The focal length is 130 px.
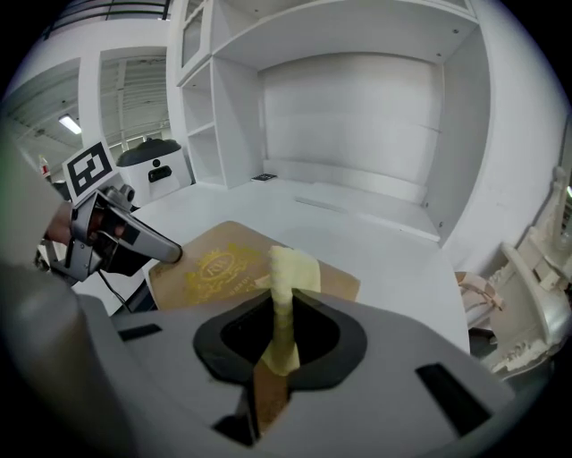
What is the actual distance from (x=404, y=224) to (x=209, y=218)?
1.630 ft

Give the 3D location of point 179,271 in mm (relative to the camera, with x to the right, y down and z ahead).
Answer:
(-131, 58, 136)

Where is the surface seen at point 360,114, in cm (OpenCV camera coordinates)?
(25.6, -37.7, 34.9)

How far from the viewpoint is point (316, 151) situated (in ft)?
1.639

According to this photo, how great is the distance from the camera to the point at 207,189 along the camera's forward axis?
0.535m

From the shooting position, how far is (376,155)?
0.390 metres

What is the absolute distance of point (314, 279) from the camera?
0.117 m

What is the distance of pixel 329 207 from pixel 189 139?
0.688 metres

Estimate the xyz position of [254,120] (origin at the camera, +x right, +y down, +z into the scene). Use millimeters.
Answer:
(-135, -449, 490)

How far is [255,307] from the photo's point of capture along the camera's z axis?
0.072 m

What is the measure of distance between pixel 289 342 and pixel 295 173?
57.9 cm

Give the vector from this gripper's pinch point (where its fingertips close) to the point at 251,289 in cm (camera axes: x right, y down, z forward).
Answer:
(-2.7, 1.2, 1.9)

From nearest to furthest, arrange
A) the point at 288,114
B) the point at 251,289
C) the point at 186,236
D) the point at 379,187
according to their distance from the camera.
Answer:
the point at 251,289 → the point at 186,236 → the point at 379,187 → the point at 288,114

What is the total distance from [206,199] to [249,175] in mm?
225

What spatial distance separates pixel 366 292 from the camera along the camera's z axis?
0.160 metres

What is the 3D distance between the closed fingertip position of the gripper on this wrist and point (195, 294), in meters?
0.088

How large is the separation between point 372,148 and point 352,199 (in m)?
0.215

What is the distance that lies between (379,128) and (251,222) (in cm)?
50.8

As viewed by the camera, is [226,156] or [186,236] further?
[226,156]

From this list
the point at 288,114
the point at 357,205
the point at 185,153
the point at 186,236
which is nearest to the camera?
the point at 186,236

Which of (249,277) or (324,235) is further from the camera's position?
(324,235)

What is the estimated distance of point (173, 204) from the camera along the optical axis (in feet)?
1.401

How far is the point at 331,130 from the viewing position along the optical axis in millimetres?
430

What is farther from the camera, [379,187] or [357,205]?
[379,187]

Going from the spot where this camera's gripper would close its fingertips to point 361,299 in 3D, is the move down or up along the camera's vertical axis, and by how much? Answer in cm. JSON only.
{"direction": "down", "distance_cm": 4.7}

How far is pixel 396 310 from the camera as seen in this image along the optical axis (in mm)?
131

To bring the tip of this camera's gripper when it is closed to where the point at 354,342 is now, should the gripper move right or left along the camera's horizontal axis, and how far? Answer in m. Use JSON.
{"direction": "right", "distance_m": 0.035}
